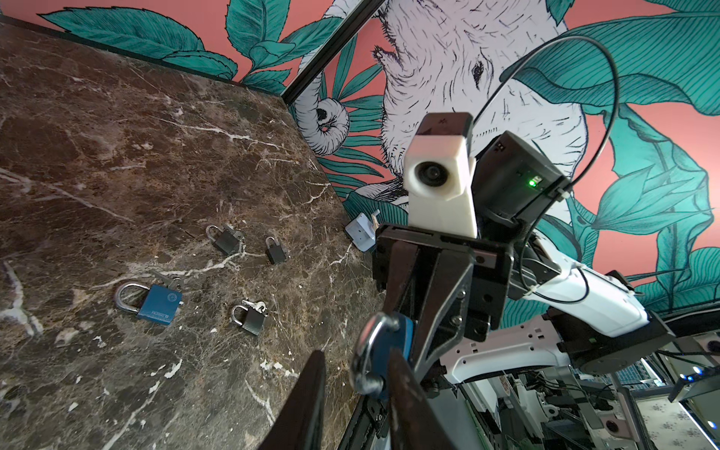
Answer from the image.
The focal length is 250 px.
the padlock at column 276, row 255 axial distance ahead of gripper (cm) = 33.5
the padlock at column 276, row 255 left or right of hand = left
